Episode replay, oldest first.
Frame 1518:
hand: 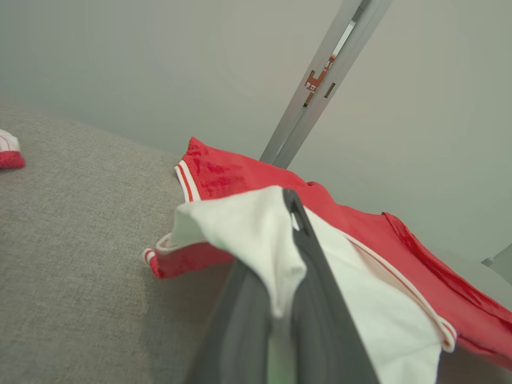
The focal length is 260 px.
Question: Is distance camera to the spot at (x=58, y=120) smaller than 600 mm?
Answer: yes

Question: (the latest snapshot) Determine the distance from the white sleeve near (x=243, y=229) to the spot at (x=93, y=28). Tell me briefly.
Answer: Roughly 581 mm.

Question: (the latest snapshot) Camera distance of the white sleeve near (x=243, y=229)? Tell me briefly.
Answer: About 76 mm.

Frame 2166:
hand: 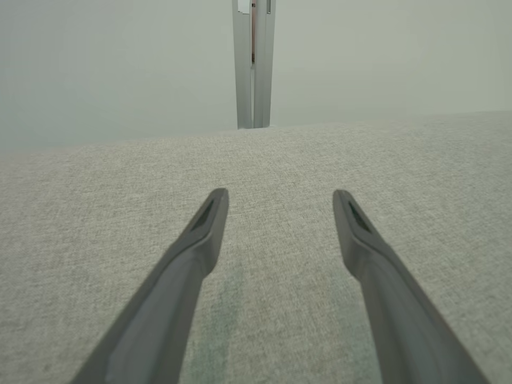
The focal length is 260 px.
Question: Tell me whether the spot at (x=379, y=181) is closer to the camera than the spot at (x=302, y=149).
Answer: yes

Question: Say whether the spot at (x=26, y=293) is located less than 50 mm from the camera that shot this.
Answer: no

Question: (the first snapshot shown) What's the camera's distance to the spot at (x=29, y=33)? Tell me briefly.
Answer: Estimated at 468 mm.

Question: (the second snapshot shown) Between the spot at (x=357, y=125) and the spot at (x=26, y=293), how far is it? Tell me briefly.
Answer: 313 mm

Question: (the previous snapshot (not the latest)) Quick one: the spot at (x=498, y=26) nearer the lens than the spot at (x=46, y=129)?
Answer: no

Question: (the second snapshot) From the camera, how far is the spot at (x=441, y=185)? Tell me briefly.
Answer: About 184 mm.

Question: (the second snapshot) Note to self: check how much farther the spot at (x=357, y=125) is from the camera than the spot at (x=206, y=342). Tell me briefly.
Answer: The gap is 197 mm.

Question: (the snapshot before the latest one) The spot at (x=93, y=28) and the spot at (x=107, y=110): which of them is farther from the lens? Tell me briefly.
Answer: The spot at (x=107, y=110) is deeper.

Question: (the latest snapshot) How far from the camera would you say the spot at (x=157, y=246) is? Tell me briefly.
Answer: The depth is 140 mm.

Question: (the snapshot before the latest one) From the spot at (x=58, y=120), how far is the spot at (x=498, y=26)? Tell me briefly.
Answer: It's about 798 mm.

